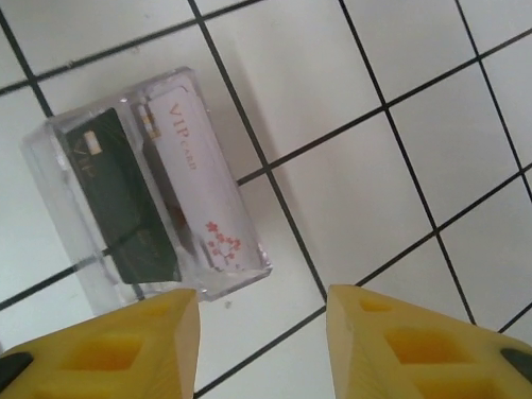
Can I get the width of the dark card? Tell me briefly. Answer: 2.8 cm, roughly.
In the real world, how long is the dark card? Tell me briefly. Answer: Looks like 8.3 cm.
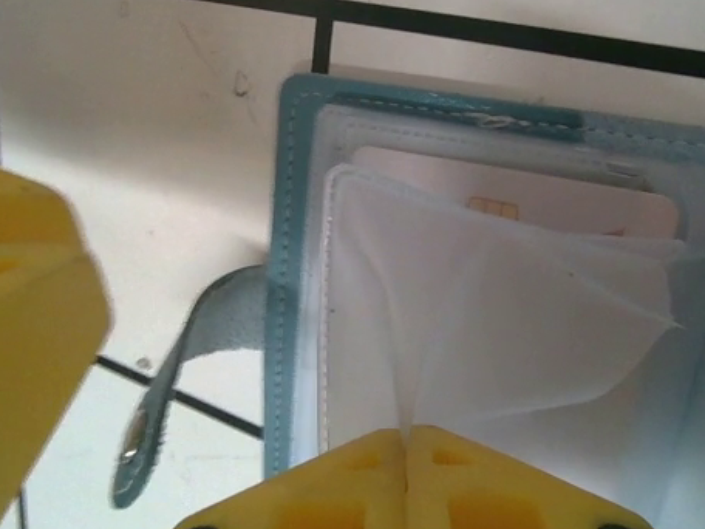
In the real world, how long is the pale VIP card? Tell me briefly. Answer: Looks like 5.2 cm.
